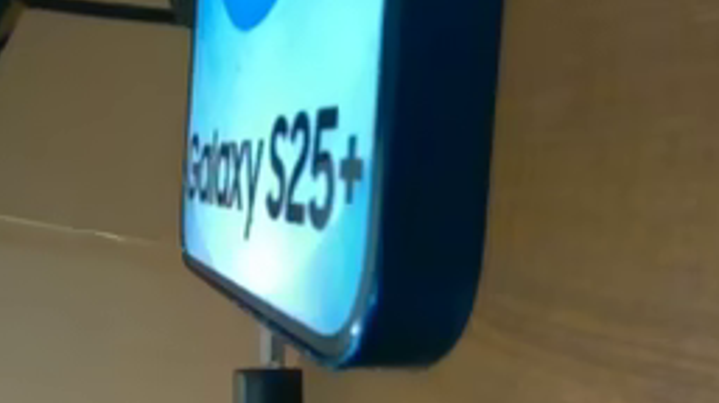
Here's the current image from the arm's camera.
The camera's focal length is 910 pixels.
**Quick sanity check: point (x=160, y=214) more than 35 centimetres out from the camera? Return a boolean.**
true

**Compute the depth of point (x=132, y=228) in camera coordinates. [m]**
Roughly 0.842 metres.

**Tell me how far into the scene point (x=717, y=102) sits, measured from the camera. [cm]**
I'd estimate 40.9 centimetres.

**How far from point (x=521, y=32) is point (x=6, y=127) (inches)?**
Around 18.7 inches, point to point.

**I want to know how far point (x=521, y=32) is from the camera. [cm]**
58.9 centimetres or so.

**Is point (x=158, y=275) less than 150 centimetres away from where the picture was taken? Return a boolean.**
true

